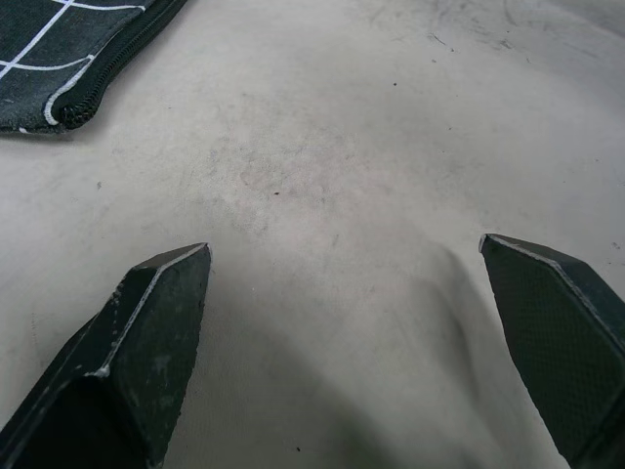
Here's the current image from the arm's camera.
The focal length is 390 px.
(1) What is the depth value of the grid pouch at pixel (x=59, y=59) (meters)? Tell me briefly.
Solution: From the viewpoint of this photo, the grid pouch at pixel (x=59, y=59) is 0.125 m away.
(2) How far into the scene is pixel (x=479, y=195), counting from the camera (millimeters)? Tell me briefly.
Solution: Along the camera's viewing axis, pixel (x=479, y=195) is 128 mm out.
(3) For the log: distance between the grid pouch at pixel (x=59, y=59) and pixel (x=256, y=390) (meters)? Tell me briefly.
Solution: The Euclidean distance from the grid pouch at pixel (x=59, y=59) to pixel (x=256, y=390) measures 0.123 m.
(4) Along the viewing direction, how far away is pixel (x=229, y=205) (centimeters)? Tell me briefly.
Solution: The camera is separated from pixel (x=229, y=205) by 11.3 cm.
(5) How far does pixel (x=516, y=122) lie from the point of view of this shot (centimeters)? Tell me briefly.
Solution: The camera is separated from pixel (x=516, y=122) by 15.5 cm.
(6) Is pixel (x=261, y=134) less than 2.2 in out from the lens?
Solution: No
